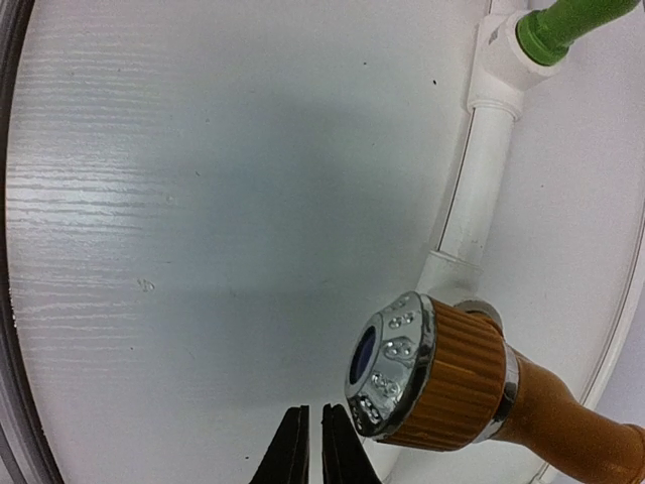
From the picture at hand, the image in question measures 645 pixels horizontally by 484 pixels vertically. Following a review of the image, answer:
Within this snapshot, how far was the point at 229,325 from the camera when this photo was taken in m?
0.159

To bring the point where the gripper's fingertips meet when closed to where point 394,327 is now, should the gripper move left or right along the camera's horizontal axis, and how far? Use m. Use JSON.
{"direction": "right", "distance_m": 0.022}

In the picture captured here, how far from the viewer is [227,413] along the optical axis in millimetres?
168

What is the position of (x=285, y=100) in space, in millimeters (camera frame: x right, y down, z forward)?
(-13, -64, 147)

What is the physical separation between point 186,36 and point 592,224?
1.226 feet

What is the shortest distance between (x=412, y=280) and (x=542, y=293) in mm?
155

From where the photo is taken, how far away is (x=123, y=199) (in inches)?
5.12

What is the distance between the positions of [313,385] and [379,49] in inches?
7.24

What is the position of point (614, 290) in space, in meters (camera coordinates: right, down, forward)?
(0.395, 0.063, 0.337)

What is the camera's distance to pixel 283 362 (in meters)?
0.173

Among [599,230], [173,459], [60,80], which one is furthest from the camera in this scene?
[599,230]

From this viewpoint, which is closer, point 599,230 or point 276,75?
point 276,75

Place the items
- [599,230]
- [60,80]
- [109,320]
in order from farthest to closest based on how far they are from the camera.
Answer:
1. [599,230]
2. [109,320]
3. [60,80]

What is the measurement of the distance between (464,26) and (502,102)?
6.1 cm

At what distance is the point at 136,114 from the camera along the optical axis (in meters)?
0.125

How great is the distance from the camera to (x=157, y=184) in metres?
0.134

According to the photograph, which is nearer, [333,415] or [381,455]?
[333,415]

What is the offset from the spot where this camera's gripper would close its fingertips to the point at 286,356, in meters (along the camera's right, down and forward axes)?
(-0.017, 0.008, 0.079)

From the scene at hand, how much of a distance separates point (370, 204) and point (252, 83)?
82 millimetres

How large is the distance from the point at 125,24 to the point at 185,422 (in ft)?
0.642

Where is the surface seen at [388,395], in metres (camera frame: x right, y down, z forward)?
(0.021, 0.044, 0.092)

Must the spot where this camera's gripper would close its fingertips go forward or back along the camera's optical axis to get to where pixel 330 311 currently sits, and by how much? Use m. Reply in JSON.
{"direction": "forward", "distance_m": 0.083}

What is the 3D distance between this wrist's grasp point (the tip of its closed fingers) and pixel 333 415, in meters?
0.012

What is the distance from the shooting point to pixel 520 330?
0.252 metres

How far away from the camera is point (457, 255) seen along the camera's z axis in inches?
6.82

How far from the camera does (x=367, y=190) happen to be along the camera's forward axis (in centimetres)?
17.1

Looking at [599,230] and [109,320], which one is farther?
[599,230]
